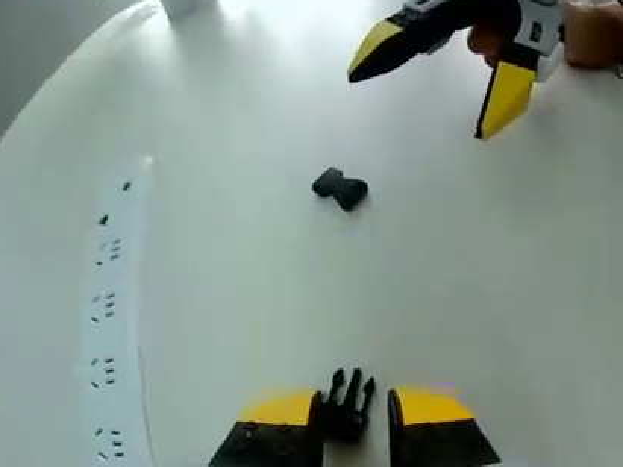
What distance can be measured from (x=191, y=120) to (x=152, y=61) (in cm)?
25.3

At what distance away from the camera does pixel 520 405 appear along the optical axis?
10.9 cm

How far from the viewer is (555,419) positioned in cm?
9.9

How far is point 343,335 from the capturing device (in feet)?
0.475

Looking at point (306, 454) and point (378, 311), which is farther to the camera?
point (378, 311)

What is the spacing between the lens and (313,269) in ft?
0.546

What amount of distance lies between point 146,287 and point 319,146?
0.481 feet

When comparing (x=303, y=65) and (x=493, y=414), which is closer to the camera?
(x=493, y=414)

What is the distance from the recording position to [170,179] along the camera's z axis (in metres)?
0.226

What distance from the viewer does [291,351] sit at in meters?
0.145

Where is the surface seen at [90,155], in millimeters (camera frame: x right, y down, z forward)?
(-242, -84, 281)

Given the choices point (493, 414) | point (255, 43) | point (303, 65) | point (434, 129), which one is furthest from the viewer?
point (255, 43)

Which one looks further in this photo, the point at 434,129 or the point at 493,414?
the point at 434,129

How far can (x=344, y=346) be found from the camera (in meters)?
0.142

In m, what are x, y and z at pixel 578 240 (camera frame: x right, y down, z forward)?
(0.161, 0.003, 0.146)

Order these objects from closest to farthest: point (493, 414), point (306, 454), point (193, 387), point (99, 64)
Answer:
point (306, 454), point (493, 414), point (193, 387), point (99, 64)

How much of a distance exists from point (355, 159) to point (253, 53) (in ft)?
0.743

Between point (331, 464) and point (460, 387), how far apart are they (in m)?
0.067

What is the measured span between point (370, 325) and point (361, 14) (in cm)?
41.8

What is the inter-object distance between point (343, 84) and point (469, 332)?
0.736ft

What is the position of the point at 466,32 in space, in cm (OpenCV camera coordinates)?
(18.6, -25.7, 31.3)

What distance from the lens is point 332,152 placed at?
0.212m

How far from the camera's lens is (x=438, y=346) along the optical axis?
134 millimetres
